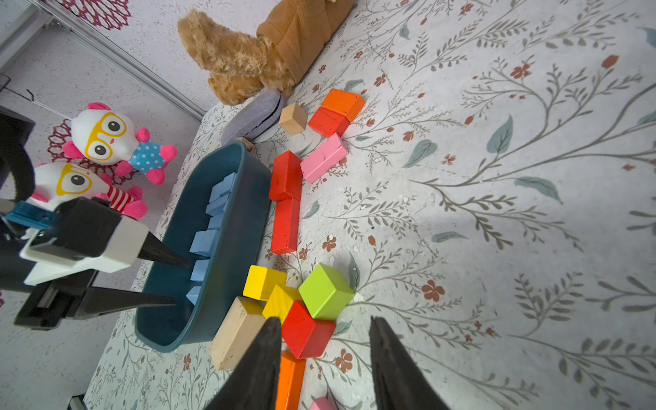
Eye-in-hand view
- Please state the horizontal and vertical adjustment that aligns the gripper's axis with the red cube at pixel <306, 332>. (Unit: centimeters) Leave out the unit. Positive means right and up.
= -1.7, -8.0
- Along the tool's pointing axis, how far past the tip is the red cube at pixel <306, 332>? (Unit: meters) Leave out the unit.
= 0.057
